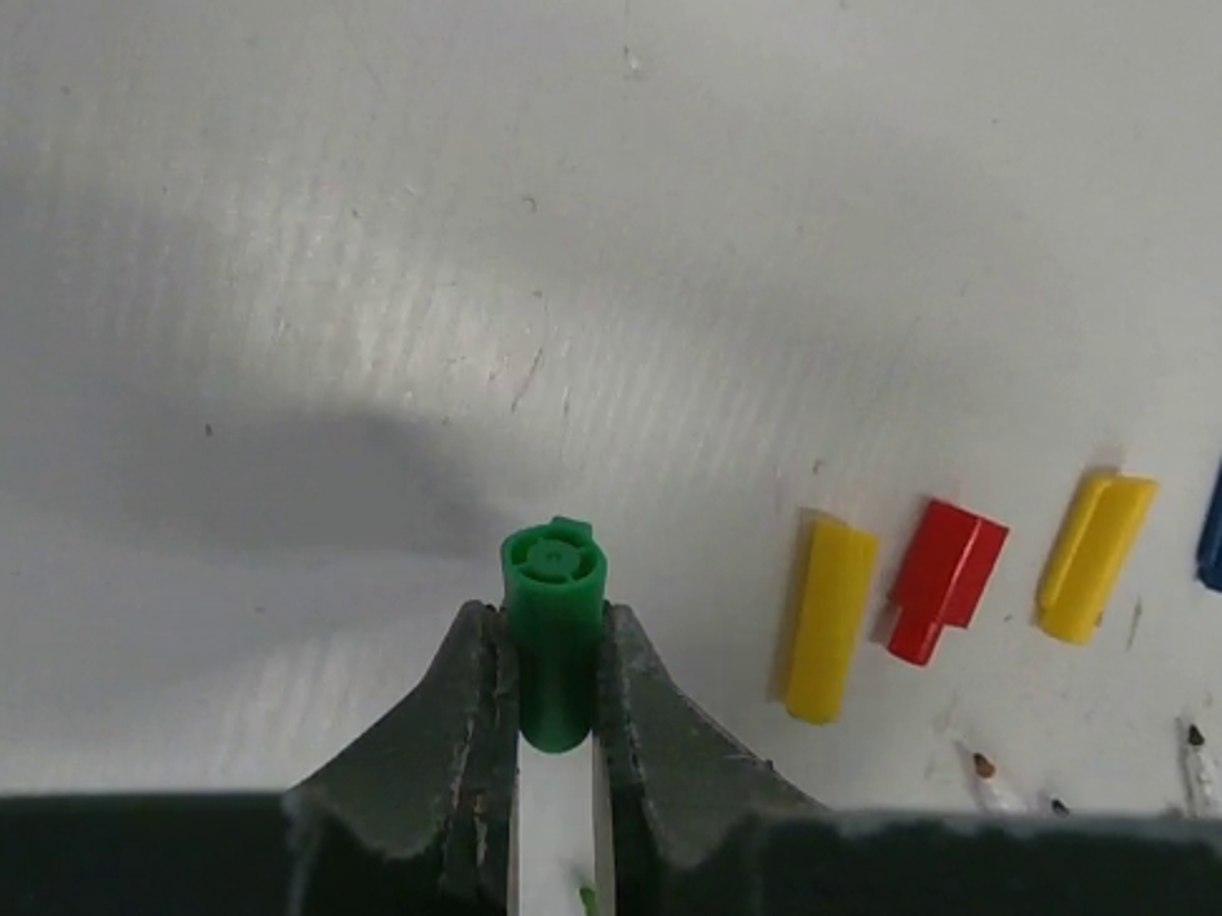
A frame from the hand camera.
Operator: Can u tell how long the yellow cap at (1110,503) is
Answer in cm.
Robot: About 3.9 cm.
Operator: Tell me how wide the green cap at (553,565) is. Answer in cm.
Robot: Approximately 1.2 cm.
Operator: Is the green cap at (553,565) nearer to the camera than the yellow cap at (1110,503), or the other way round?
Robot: The nearer one is the green cap.
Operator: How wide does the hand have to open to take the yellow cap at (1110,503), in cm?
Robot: It measures about 1.5 cm.
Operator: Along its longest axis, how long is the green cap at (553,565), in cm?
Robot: Roughly 3.3 cm.
